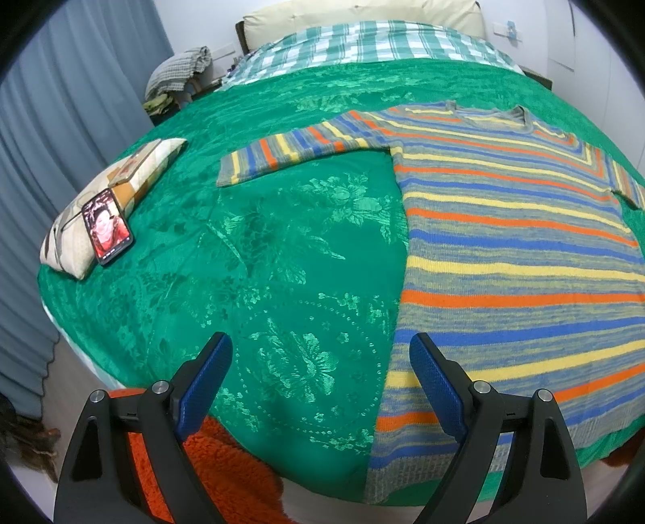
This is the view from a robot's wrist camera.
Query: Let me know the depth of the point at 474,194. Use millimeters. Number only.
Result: 209
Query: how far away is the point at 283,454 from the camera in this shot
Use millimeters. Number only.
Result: 132
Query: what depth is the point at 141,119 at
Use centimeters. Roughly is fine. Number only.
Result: 123
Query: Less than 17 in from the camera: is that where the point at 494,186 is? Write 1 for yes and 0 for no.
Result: 1
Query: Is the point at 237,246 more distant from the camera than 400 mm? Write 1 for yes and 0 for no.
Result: 0
